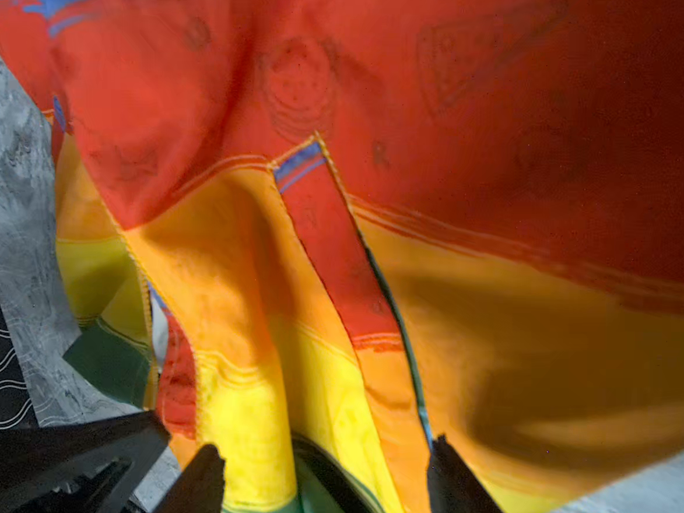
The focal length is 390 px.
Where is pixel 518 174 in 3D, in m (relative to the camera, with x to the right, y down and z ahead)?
(0.038, -0.017, 0.086)

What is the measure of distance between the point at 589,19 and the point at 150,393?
25.1 centimetres

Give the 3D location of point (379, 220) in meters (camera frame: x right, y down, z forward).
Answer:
(0.009, -0.009, 0.104)

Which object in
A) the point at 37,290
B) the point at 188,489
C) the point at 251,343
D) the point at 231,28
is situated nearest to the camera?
the point at 188,489

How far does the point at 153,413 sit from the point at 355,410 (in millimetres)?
105

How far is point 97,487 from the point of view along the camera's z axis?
0.179 meters

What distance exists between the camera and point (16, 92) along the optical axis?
0.314 m

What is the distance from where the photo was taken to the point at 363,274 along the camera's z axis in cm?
11.5

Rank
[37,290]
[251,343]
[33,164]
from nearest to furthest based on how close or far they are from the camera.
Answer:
[251,343] < [33,164] < [37,290]

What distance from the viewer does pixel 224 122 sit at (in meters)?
0.112

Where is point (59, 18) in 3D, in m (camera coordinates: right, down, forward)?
(-0.078, -0.062, 0.103)

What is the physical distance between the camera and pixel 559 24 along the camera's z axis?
0.263ft

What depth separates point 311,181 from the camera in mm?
112

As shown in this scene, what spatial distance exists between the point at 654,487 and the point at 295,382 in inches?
4.31

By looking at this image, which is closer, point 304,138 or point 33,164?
point 304,138

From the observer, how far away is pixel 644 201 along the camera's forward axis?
3.15 inches

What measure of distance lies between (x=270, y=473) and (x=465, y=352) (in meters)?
0.085

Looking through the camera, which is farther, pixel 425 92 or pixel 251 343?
pixel 251 343

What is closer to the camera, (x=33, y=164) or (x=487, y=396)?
(x=487, y=396)

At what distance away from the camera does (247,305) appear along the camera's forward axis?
127 millimetres

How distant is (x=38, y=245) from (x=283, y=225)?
0.376 m

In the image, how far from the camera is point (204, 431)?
0.142 meters

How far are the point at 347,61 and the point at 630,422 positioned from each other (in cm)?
10.2
